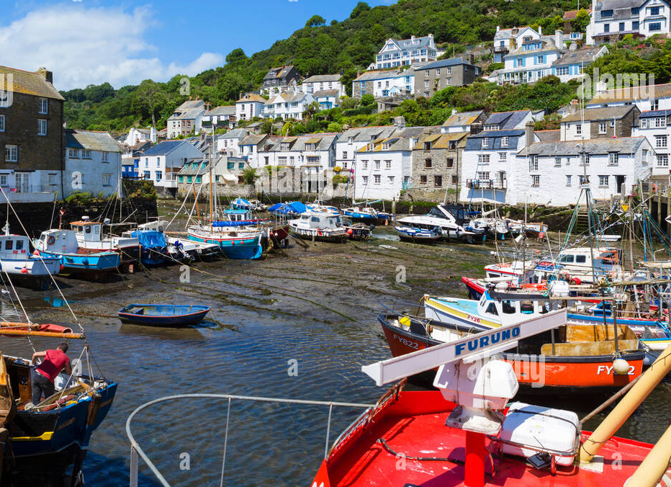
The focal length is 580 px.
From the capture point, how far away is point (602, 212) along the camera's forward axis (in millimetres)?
54459

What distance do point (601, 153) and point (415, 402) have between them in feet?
189

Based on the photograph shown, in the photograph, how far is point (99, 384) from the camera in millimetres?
12413

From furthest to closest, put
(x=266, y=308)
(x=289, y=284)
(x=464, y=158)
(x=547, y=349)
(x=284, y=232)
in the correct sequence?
(x=464, y=158) > (x=284, y=232) > (x=289, y=284) > (x=266, y=308) > (x=547, y=349)

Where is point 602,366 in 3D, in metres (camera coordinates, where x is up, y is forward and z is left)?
(-3.37, 16.76, -7.33)

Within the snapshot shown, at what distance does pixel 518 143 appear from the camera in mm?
64883

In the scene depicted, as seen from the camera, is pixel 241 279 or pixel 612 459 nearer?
pixel 612 459

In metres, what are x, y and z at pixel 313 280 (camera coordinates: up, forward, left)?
(-2.24, 35.34, 1.38)

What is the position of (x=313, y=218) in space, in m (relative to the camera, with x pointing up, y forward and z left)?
(2.40, 55.28, 2.15)

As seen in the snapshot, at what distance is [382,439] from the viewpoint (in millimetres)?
8888

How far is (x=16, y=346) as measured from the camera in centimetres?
1978

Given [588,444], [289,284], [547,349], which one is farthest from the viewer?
[289,284]

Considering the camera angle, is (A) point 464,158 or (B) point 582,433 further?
(A) point 464,158

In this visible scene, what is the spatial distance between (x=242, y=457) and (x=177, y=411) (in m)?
3.02

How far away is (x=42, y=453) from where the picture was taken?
1064 centimetres

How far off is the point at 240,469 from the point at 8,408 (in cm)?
514

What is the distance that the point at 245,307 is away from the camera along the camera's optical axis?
92.6 ft

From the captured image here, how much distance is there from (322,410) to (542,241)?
38841mm

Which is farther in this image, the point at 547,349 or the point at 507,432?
the point at 547,349

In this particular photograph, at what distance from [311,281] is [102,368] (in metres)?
17.9

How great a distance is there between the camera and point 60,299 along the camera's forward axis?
1089 inches

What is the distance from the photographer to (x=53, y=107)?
154 ft

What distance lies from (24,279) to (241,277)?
12.3 m
